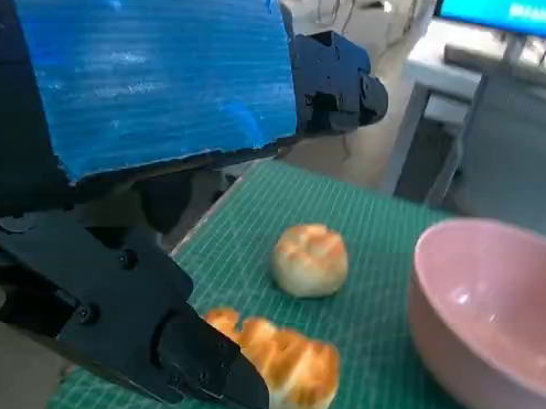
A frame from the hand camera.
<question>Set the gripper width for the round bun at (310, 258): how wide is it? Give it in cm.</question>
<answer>Around 7 centimetres, I'd say.</answer>
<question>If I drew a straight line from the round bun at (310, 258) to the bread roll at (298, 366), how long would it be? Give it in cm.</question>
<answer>Close to 13 centimetres.</answer>
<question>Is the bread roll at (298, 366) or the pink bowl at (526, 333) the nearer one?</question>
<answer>The bread roll is closer.</answer>
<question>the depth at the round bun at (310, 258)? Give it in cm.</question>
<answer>The round bun at (310, 258) sits about 39 centimetres away.</answer>
